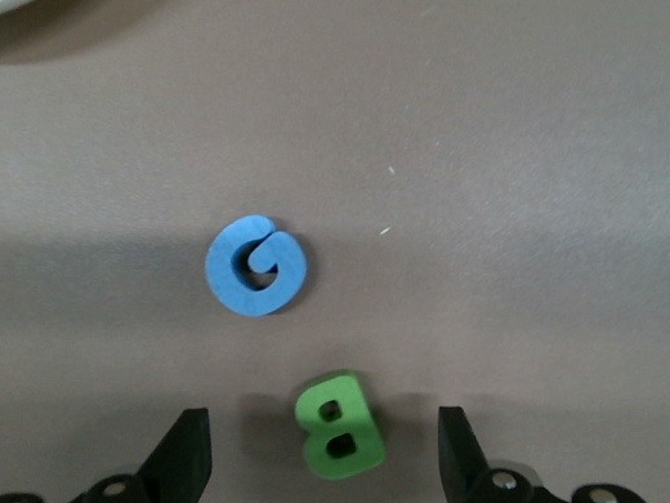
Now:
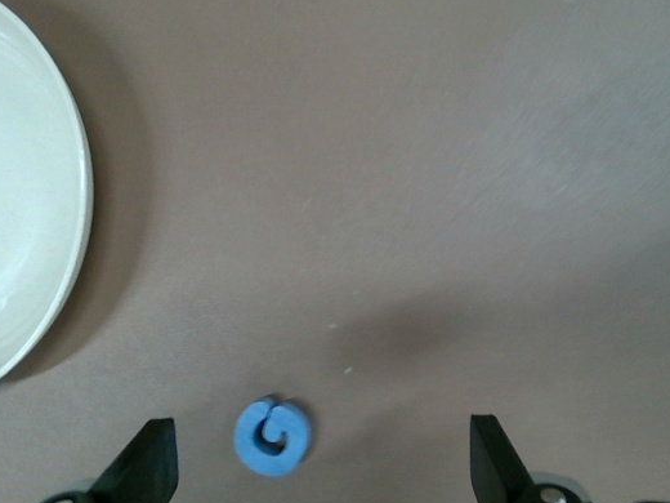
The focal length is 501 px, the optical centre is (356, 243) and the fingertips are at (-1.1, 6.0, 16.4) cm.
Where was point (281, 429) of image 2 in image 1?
[274, 261]
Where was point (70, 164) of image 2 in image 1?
out of view
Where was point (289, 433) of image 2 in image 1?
[280, 270]
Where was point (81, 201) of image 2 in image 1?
out of view
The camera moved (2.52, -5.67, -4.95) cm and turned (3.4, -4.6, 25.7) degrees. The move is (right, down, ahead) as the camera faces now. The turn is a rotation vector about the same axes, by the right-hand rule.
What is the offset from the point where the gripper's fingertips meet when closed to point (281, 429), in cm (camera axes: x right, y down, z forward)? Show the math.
Same point in image 1: (274, 261)
Lens distortion: small
Without the rotation = (274, 261) rotated by (-3.4, 4.6, -25.7) degrees = (336, 315)
Disparity in y = 315 - 429 = -114 px
Pixels from centre = 315 - 243 = 72 px
Depth = (focal length * move down - pixels from centre * move ahead) / disparity = (501 * (-5.67) - 72 * (-4.95)) / (-114) = (-2840.67 - (-356.4)) / (-114) = -2484.27 / (-114) = 21.8 cm
Right of the camera = (x - centre x) * depth / focal length = (281 - 356) * 21.8 / 501 = -3.3 cm
Down from the camera = (y - centre y) * depth / focal length = (429 - 243) * 21.8 / 501 = 8.1 cm
From the fingertips = (right, down, depth) - fingertips = (-3.3, 8.1, 21.8) - (-1.1, 6.0, 16.4) = (-2.2, 2.1, 5.4) cm
Would closing now pinch that exact spot? no
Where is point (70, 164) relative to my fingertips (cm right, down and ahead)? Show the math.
Same point in image 1: out of view, so can't triangulate
Depth by eye ~ 22.4 cm
Right of the camera = (x - centre x) * depth / focal length = (70 - 356) * 22.4 / 501 = -12.8 cm
Down from the camera = (y - centre y) * depth / focal length = (164 - 243) * 22.4 / 501 = -3.5 cm
From the fingertips = (right, down, depth) - fingertips = (-12.8, -3.5, 22.4) - (-1.1, 6.0, 16.4) = (-11.7, -9.5, 6.0) cm
Would closing now pinch that exact spot? no
